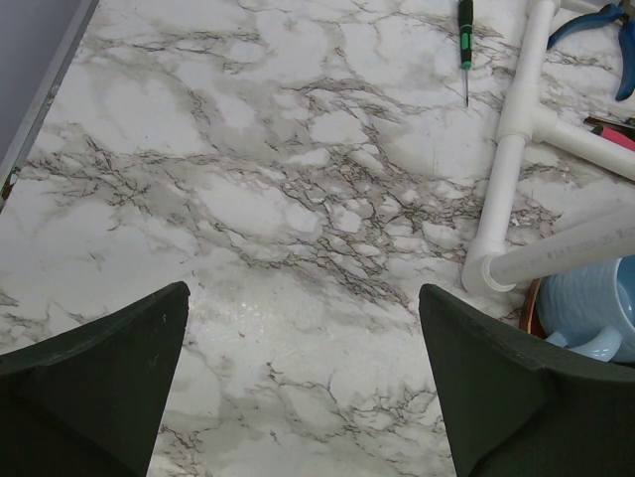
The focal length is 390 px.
Please tell me the depth of the point at (391, 309) as seen from the camera.
Answer: ~34.9 cm
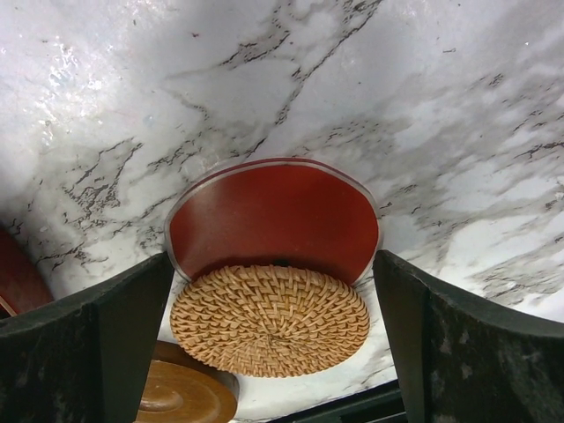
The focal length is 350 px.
Please tell me the depth of the point at (40, 357) as seen from the camera.
Answer: ~7.0 cm
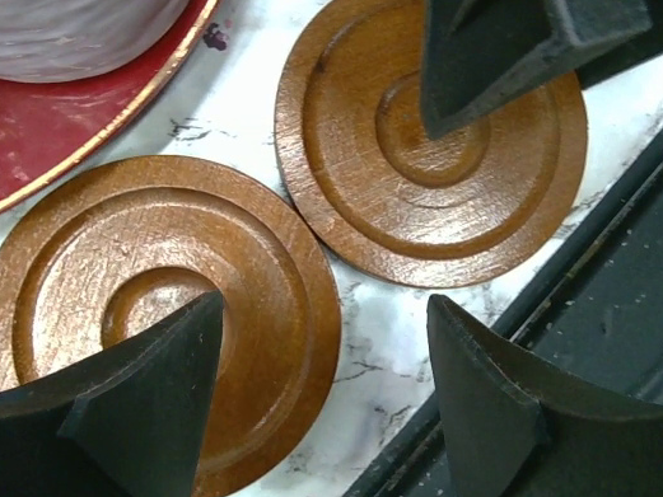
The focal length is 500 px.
Please tell me the depth of the point at (607, 125) as seen from the camera.
Answer: ~18.5 cm
